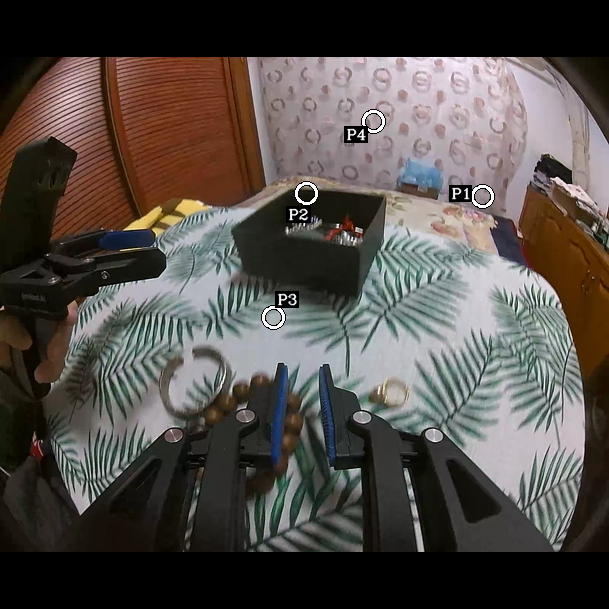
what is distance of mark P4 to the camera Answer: 136.3 centimetres
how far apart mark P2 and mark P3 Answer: 17.7 centimetres
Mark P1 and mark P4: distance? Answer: 107.9 centimetres
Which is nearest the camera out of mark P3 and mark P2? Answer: Mark P3
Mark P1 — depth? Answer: 132.8 centimetres
